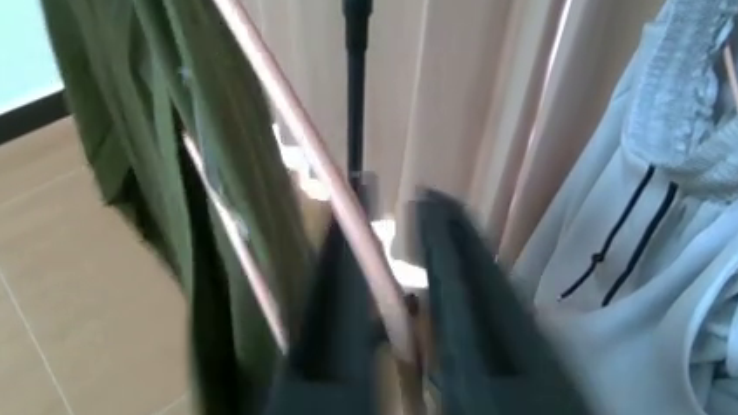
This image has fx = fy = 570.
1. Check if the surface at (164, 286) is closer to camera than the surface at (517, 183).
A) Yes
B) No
B)
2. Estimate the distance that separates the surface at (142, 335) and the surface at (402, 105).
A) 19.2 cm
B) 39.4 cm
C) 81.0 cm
C)
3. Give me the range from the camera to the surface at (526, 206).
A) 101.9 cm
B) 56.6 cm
A)
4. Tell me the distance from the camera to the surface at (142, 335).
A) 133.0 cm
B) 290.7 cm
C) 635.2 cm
A)
